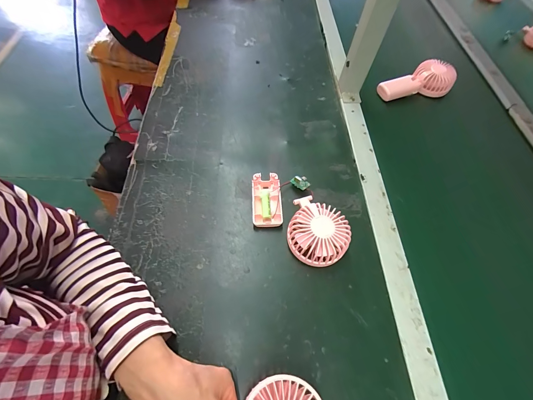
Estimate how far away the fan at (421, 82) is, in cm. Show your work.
Edge pixels: (377, 85), (456, 79)
Real span ≈ 17.8 cm
Span in pixels = √((456 - 377)² + (85 - 79)²) = 79 px
Focal length ≈ 270 px
Depth = focal length × real span / span in pixels = 270 × 17.8 / 79 = 60.8 cm
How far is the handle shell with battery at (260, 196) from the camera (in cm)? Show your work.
Edge pixels: (270, 172), (272, 227)
Real span ≈ 8.7 cm
Span in pixels = √((272 - 270)² + (227 - 172)²) = 55 px
Depth = focal length × real span / span in pixels = 270 × 8.7 / 55 = 42.7 cm
